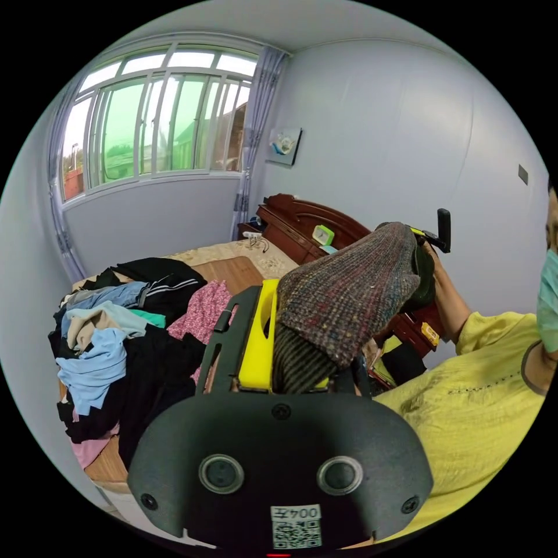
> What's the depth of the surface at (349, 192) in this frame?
123.8 centimeters
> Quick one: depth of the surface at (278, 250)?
180.8 centimeters
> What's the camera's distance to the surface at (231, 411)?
4.5 centimeters
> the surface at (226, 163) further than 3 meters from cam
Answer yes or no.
No
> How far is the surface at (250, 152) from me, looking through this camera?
174.0 centimeters
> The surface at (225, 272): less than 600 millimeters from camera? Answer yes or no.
No
